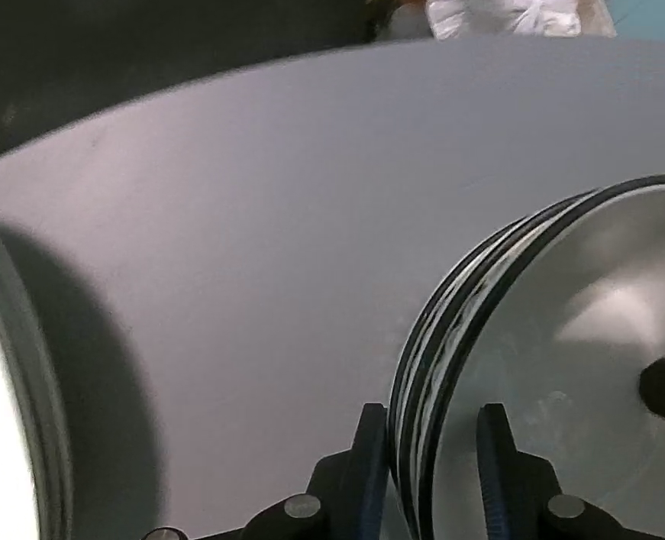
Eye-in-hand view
Query: Depth reading at the grey table at column 281, row 210 (inches)? Return JSON.
Result: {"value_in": 6.4}
Query: Depth of the surface at column 259, row 312 from the viewer (inches)? Return JSON.
Result: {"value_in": 6.3}
Query: What distance is the surface at column 223, row 69 from the camera at (inches)? Return JSON.
Result: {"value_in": 15.3}
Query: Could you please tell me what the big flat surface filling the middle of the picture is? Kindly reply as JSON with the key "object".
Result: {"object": "table"}
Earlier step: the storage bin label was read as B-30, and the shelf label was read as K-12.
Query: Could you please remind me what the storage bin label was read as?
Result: The storage bin label was read as B-30.
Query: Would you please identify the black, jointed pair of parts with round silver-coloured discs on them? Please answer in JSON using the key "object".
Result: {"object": "gripper fingers"}
Query: Estimate how far from the lens the surface at column 98, row 299 is. Give it in inches. Return JSON.
Result: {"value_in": 6.3}
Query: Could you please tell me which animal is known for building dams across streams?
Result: Beavers are known for building dams across streams.
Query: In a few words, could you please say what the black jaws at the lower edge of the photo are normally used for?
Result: Gripping and holding objects
